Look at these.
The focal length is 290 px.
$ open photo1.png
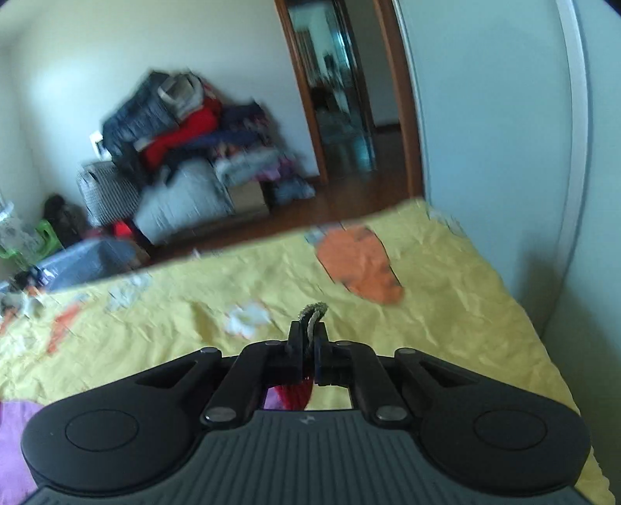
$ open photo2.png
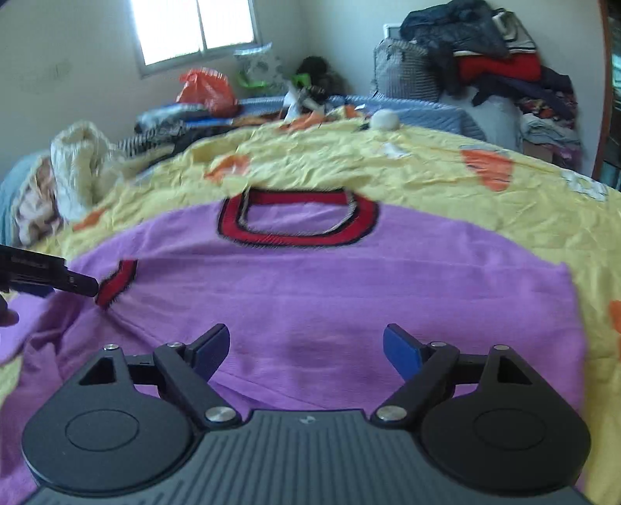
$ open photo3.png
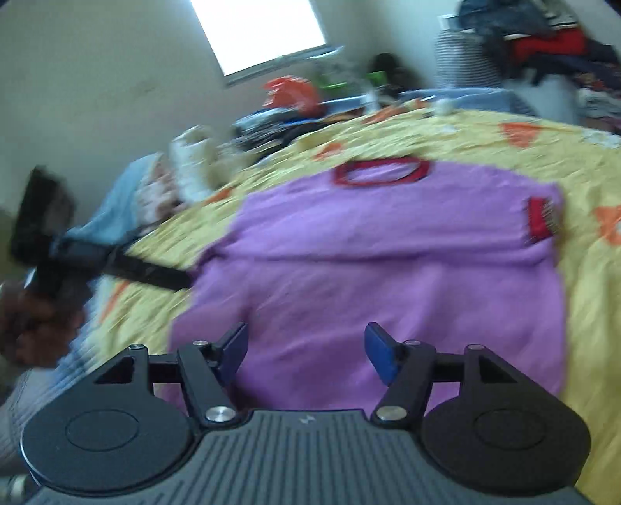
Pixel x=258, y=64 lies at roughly 79.3 in from the camera.
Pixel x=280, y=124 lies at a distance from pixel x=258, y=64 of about 54.9 in.
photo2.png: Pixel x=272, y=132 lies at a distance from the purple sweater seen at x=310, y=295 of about 19.7 in.
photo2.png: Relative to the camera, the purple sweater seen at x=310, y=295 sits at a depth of 8.3 in.
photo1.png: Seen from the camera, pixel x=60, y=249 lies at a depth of 69.8 in.
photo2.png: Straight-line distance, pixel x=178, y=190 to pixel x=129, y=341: 10.9 in.
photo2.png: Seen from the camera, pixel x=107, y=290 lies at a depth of 9.7 in.
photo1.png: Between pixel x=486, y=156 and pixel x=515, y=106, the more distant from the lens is pixel x=486, y=156.
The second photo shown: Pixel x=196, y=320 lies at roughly 8.0 in from the camera.
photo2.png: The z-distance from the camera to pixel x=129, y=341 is 7.9 in.
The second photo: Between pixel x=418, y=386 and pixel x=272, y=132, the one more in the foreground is pixel x=418, y=386.
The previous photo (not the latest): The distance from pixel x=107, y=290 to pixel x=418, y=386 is 11.7 in.
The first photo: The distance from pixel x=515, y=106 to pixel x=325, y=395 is 27.8 in.
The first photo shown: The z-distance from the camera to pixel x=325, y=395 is 8.4 in.
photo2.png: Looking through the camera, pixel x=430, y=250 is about 9.2 in away.
